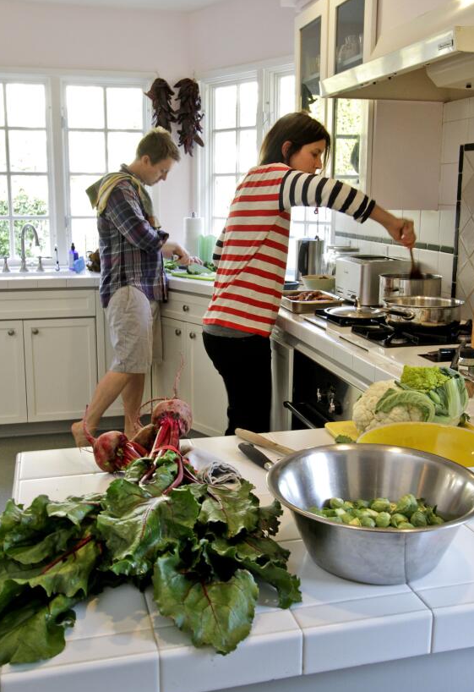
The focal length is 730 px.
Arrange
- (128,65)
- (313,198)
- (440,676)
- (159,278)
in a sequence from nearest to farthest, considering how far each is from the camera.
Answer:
(440,676)
(313,198)
(159,278)
(128,65)

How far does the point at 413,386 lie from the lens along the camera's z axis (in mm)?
1440

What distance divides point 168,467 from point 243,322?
1481mm

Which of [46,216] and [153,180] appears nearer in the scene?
[153,180]

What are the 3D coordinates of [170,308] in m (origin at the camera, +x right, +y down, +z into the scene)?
(-0.38, -0.22, 4.15)

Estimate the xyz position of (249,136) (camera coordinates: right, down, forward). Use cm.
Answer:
(8, -134, 465)

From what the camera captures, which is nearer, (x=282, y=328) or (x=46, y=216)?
(x=282, y=328)

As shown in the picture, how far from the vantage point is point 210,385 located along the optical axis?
394cm

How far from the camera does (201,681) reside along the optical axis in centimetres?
81

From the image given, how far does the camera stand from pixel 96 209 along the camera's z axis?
3549 mm

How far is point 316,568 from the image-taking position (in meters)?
0.98

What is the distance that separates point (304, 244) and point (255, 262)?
124 centimetres

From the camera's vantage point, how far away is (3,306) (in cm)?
415

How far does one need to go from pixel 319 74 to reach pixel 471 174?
102cm

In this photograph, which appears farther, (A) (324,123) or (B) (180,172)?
(B) (180,172)

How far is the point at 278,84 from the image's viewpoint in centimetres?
442

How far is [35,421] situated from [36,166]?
1754 mm

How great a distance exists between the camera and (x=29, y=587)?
858 mm

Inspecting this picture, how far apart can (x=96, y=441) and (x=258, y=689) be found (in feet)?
1.76

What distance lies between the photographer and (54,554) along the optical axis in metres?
0.91

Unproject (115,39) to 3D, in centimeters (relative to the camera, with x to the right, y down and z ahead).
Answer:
(-80, -201, 473)

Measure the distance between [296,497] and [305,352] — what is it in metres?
1.65

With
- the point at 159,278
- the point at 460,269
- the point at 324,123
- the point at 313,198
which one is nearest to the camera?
the point at 313,198
